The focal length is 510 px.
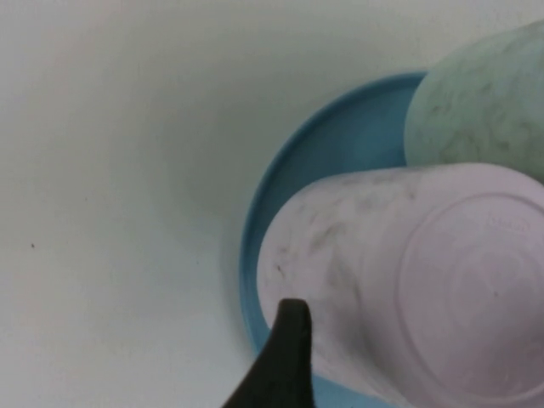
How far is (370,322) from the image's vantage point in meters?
0.119

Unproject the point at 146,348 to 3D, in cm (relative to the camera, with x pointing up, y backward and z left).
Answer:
(-6.8, -25.6, 6.1)

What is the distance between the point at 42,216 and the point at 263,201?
0.107 m

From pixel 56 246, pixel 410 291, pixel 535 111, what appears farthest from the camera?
pixel 56 246

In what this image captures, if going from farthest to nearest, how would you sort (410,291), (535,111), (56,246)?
1. (56,246)
2. (535,111)
3. (410,291)

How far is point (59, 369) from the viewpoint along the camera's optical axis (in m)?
0.250

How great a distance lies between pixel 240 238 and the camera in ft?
0.859

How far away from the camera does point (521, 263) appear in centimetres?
11.9

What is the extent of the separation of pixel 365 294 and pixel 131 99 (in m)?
0.179

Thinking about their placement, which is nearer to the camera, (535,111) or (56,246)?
(535,111)

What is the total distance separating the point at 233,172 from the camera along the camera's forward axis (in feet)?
0.858

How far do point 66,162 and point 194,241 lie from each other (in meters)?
0.072

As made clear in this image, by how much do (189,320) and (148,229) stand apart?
1.98 inches

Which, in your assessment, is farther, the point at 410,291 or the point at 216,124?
the point at 216,124

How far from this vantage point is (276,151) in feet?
0.863

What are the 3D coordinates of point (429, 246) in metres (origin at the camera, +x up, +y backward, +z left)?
(-0.008, -0.115, -0.036)

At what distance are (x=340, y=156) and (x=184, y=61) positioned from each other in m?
0.092

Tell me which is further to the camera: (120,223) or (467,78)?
(120,223)

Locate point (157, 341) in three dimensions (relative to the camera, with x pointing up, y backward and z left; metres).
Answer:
(-0.065, -0.257, 0.055)

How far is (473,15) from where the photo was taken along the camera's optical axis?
28.0cm

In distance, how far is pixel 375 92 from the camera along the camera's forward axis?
10.57 inches

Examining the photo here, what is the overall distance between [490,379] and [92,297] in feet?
0.631

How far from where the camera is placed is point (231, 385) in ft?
0.859
